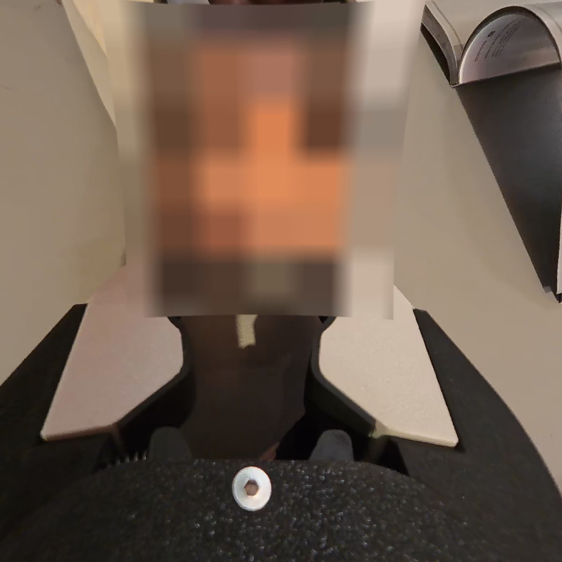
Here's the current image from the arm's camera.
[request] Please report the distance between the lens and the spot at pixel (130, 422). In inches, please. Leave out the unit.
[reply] 2.4
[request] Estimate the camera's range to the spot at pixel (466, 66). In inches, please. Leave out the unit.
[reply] 7.5
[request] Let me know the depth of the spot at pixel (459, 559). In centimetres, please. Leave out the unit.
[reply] 4.8
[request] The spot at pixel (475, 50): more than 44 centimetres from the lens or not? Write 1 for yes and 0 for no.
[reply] 0
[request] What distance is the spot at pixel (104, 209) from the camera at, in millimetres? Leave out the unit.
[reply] 139
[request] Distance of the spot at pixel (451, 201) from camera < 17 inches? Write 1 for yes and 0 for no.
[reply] 1
